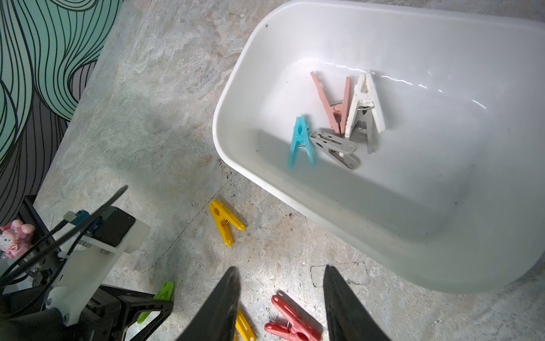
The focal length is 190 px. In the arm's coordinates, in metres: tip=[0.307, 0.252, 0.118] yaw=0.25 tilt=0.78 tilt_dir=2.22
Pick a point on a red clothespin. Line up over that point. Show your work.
Red clothespin: at (335, 111)
Spot straight below the gripper: (317, 247)
Gap right in the picture ≈ 0.029 m
Gap up in the picture ≈ 0.132 m
Picture right, in the arm's axes = (cos(yaw), sin(yaw)) = (cos(0.25), sin(0.25)) = (0.969, 0.247)
Picture up, in the arm's axes = (-sin(yaw), cos(yaw)) = (-0.247, 0.969)
Move = gap right × picture right + gap up × picture up = 0.029 × (0.969, 0.247) + 0.132 × (-0.247, 0.969) = (-0.005, 0.135) m
Goal = tip + move = (0.307, 0.252) + (-0.005, 0.135) = (0.302, 0.387) m
Length of the move = √((-0.005)² + 0.135²) = 0.135 m
Lined up to begin with (within 0.02 m)? 0.135 ≥ 0.02, so no
